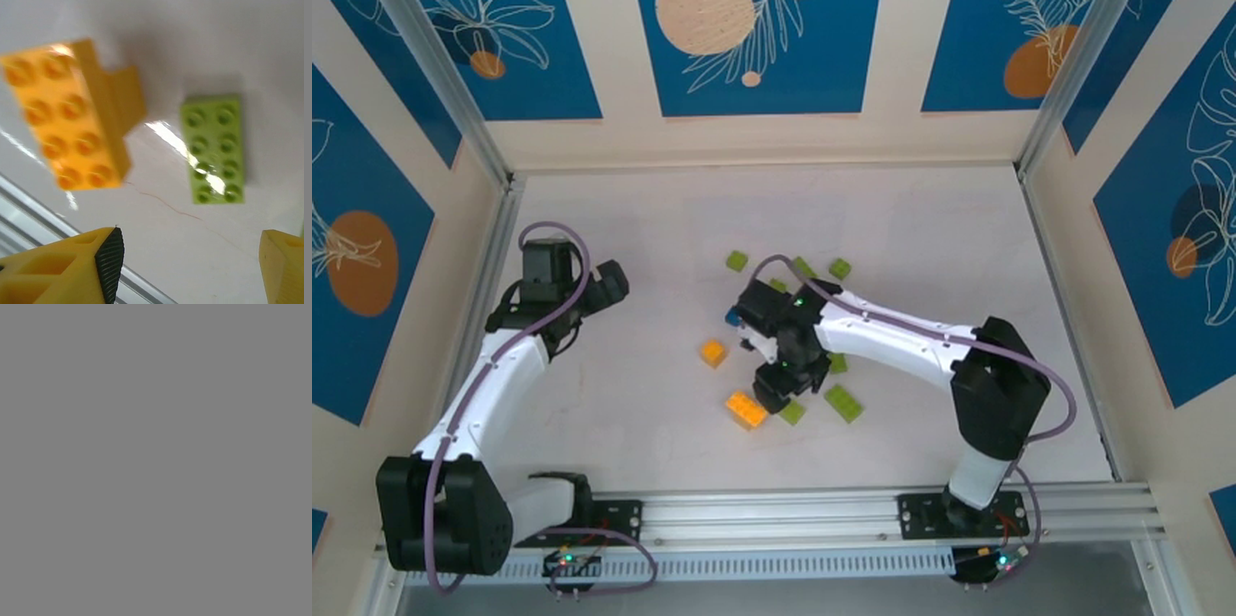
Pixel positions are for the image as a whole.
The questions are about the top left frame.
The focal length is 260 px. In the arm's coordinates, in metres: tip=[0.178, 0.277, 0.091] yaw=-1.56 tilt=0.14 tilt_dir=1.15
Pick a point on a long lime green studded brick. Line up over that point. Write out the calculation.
Long lime green studded brick: at (213, 150)
Spot straight below the gripper: (202, 168)
Gap right in the image ≈ 0.005 m
Gap up in the image ≈ 0.011 m
Image right, in the arm's axes = (cos(yaw), sin(yaw)) = (cos(-1.56), sin(-1.56)) = (0.011, -1.000)
Image up, in the arm's axes = (-sin(yaw), cos(yaw)) = (1.000, 0.011)
Move = gap right · image right + gap up · image up = 0.005 · (0.011, -1.000) + 0.011 · (1.000, 0.011) = (0.011, -0.005) m
New position = tip + move = (0.178, 0.277) + (0.011, -0.005) = (0.189, 0.272) m
Length of the move = √(0.011² + (-0.005)²) = 0.012 m
Lined up to begin with (within 0.02 m)? 0.012 < 0.02, so yes
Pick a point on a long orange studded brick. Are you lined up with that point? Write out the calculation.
Long orange studded brick: at (72, 117)
Spot straight below the gripper: (202, 168)
Gap right in the image ≈ -0.051 m
Gap up in the image ≈ 0.040 m
Image right, in the arm's axes = (cos(yaw), sin(yaw)) = (cos(-1.56), sin(-1.56)) = (0.011, -1.000)
Image up, in the arm's axes = (-sin(yaw), cos(yaw)) = (1.000, 0.011)
Move = gap right · image right + gap up · image up = -0.051 · (0.011, -1.000) + 0.040 · (1.000, 0.011) = (0.039, 0.051) m
New position = tip + move = (0.178, 0.277) + (0.039, 0.051) = (0.217, 0.328) m
Length of the move = √(0.039² + 0.051²) = 0.064 m
Lined up (within 0.02 m)? 0.064 ≥ 0.02, so no
